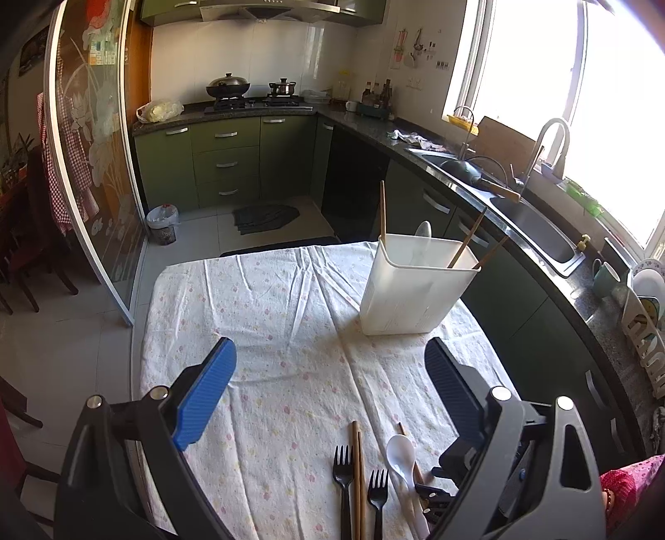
Is point column 294, row 74 or point column 396, row 193 the nearer one?
Answer:
point column 396, row 193
How much further from the camera does point column 346, row 117 appear to be than point column 354, row 389 (metres)? Just the number.
Answer:
1.09
How far back from the lens is point column 426, row 116 (metres)? Just the number.
Answer:
1.37
What is the Euclidean distance between point column 354, row 389 and point column 294, row 74 (metres)? Just the number.
Answer:
2.33
which one is more distant point column 475, row 187 or point column 383, row 79
Answer:
point column 383, row 79
